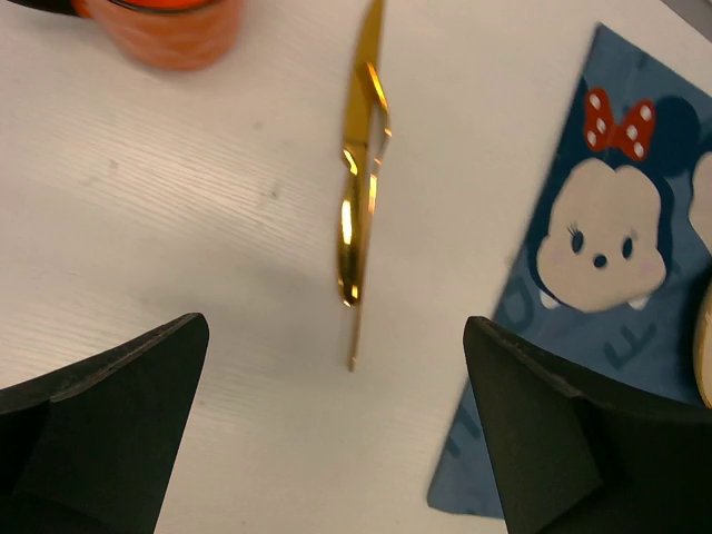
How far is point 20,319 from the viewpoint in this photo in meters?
0.249

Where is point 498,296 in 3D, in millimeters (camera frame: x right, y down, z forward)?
(117, 18, 343)

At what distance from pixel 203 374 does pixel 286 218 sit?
0.379 feet

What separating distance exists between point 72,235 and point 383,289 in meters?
0.199

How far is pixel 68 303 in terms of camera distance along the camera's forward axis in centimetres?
25.5

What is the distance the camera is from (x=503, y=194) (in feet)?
1.102

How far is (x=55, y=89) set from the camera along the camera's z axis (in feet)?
0.799

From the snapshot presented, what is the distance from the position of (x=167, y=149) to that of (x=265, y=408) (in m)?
0.179

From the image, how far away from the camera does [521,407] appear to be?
101 millimetres

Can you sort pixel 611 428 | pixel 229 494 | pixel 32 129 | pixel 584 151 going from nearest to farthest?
pixel 611 428 < pixel 32 129 < pixel 229 494 < pixel 584 151

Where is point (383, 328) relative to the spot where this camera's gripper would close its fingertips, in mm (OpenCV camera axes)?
(29, 23, 167)

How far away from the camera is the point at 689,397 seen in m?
0.416

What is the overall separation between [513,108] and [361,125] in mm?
127

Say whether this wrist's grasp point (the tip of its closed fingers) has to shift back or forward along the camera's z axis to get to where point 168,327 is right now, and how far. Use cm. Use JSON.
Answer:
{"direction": "back", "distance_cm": 2.3}

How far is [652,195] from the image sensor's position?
37.9 cm

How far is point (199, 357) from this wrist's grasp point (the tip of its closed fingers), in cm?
4.7

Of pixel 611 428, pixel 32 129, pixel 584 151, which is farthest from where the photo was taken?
pixel 584 151

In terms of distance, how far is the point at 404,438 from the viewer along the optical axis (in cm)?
33.0

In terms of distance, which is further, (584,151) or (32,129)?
(584,151)

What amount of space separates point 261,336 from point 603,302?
11.44 inches

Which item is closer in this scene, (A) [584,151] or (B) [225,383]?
(B) [225,383]

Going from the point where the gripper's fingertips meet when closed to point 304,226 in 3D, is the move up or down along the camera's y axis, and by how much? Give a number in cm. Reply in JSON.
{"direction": "up", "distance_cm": 4.9}

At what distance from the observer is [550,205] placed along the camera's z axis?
348 mm

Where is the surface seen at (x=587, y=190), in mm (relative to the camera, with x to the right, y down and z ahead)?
(196, -69, 358)

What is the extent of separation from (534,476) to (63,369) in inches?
4.16

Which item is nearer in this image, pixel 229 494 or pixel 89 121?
pixel 89 121

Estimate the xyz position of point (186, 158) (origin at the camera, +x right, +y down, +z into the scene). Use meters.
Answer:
(-0.102, -0.071, 0.267)
